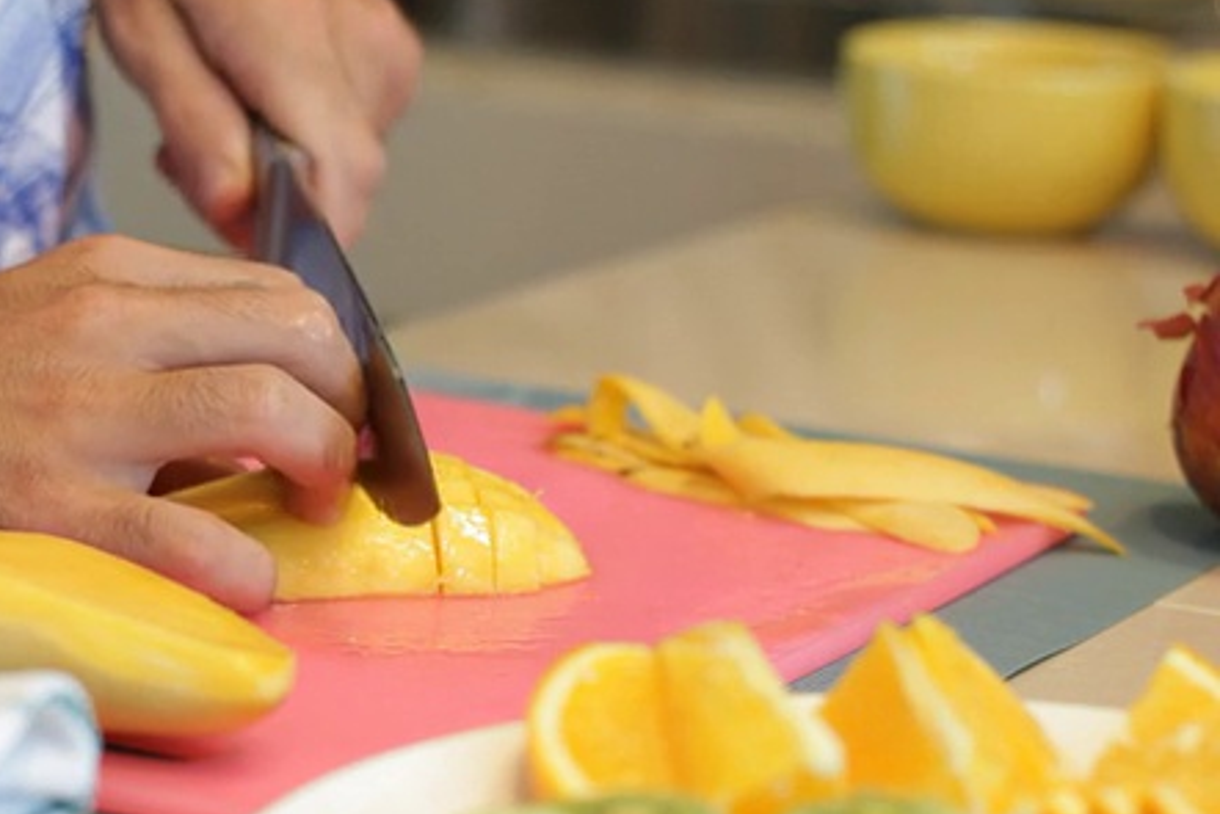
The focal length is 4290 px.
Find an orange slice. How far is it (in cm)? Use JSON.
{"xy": [680, 727], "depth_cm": 87.3}
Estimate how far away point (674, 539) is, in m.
1.184
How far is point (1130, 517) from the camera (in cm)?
124.7
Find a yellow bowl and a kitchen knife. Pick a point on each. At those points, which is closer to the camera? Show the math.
Yellow bowl: pixel (1003, 120), depth ~ 172.9 cm
Kitchen knife: pixel (360, 326), depth ~ 112.6 cm
Compare the depths: 112.6 < 172.9
Closer: kitchen knife
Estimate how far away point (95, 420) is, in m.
1.070
